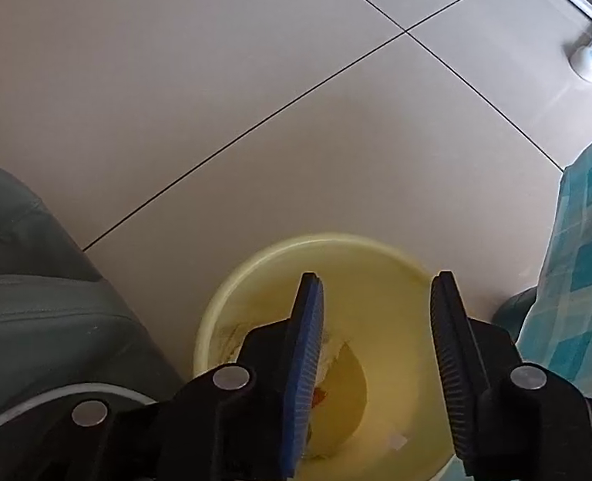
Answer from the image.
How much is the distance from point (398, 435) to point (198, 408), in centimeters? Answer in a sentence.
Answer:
distance from point (398, 435) to point (198, 408) is roughly 38.6 cm
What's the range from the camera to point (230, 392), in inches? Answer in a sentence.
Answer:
The depth of point (230, 392) is 3.2 in.
